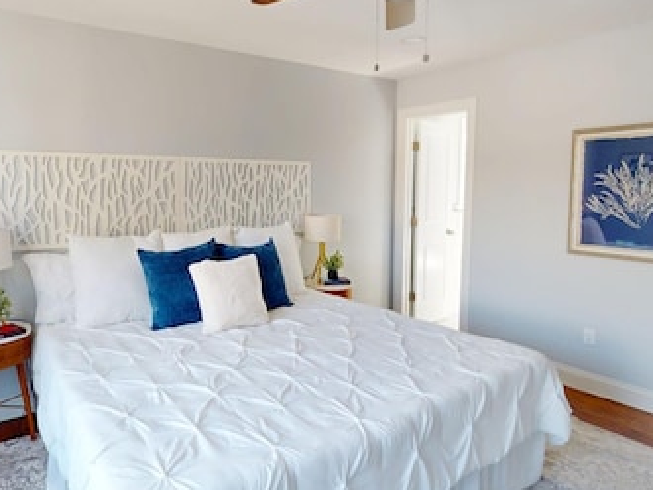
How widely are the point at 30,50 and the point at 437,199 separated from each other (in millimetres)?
3876

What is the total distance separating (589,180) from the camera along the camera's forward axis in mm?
3668

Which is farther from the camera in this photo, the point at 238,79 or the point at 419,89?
the point at 419,89

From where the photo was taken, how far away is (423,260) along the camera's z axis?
16.8 ft

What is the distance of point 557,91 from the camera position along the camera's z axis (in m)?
3.77

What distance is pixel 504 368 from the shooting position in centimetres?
224

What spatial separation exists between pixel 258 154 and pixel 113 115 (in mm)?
1207

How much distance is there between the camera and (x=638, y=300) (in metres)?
3.55

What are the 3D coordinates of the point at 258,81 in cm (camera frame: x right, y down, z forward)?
(-56, -130, 380)

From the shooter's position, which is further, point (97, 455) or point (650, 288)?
point (650, 288)

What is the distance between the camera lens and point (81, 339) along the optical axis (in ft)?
7.45

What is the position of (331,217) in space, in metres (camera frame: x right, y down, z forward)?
(0.00, -0.23, 4.05)

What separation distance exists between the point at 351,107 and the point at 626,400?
117 inches

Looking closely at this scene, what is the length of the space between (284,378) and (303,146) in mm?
2623

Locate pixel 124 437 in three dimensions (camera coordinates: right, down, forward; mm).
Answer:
(-618, 581, 1439)

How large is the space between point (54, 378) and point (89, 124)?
5.58ft

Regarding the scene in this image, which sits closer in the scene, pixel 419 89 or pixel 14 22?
pixel 14 22

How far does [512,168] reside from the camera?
13.3 feet

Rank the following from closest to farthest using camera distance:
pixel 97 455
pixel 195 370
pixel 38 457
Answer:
pixel 97 455 < pixel 195 370 < pixel 38 457

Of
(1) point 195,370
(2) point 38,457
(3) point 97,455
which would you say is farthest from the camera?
(2) point 38,457

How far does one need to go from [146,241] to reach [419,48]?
7.88 feet

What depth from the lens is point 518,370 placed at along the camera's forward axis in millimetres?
2286

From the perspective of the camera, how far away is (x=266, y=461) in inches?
55.7
